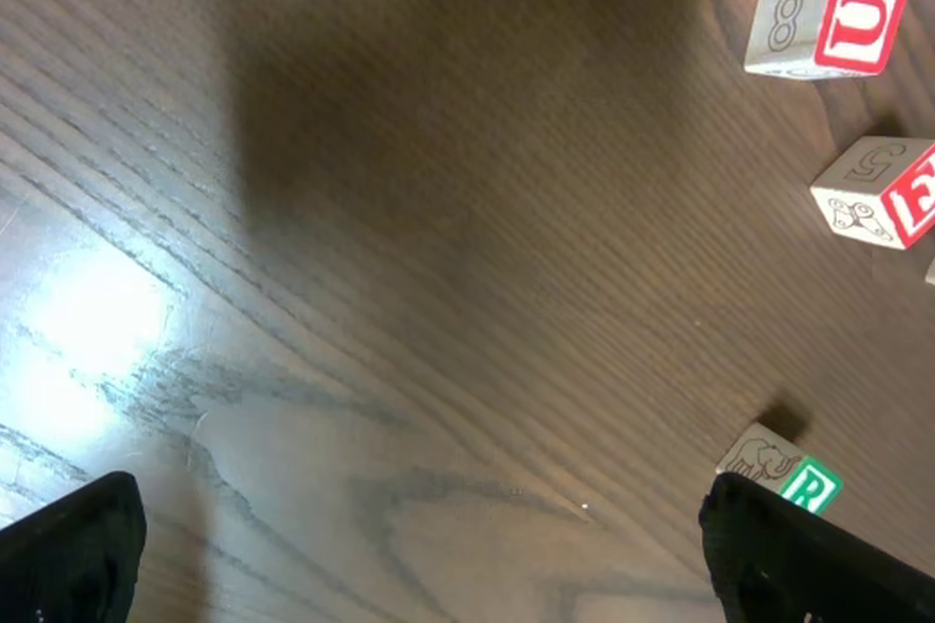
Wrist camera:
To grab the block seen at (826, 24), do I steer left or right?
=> right
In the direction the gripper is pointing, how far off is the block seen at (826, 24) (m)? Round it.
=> 0.14 m
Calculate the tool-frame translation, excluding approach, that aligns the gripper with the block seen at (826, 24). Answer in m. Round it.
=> right 0.13 m and up 0.07 m
